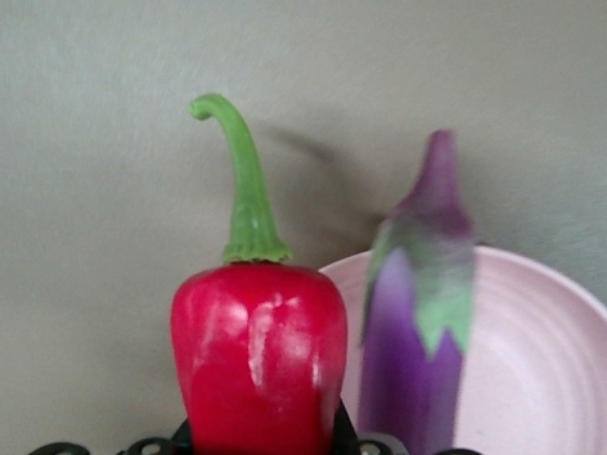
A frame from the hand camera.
So how far away from us is the chili at (259, 404) in this picture?

The chili at (259, 404) lies at roughly 11.0 centimeters from the camera.

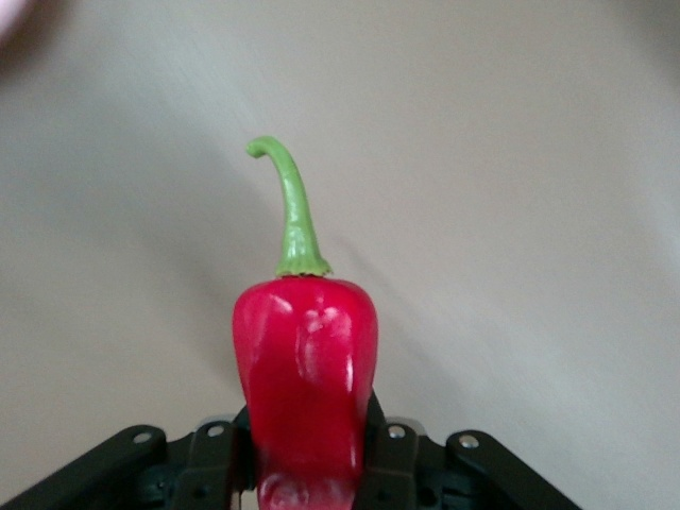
So how far away from us is point (270, 130) in this picture?

Point (270, 130) lies at roughly 27.4 centimeters from the camera.

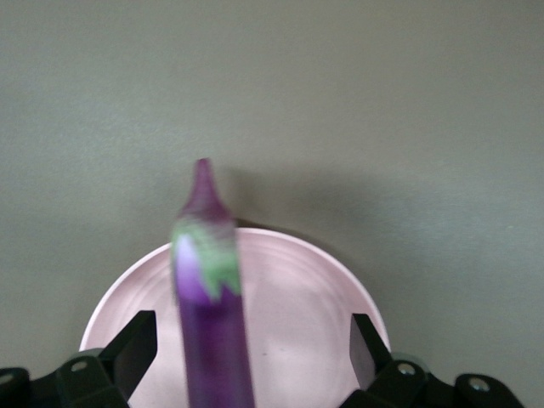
So how far away from us is the eggplant at (213, 341) in this picture?

The eggplant at (213, 341) lies at roughly 15.9 centimeters from the camera.

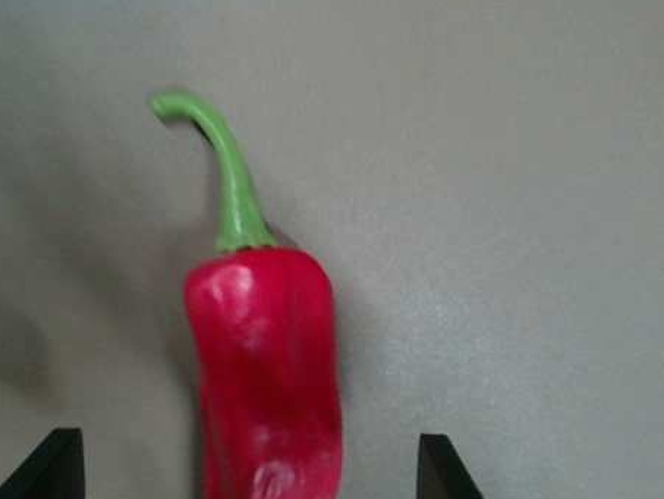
So how far away from us is point (579, 6) in this picture?

Point (579, 6) lies at roughly 17.8 centimeters from the camera.

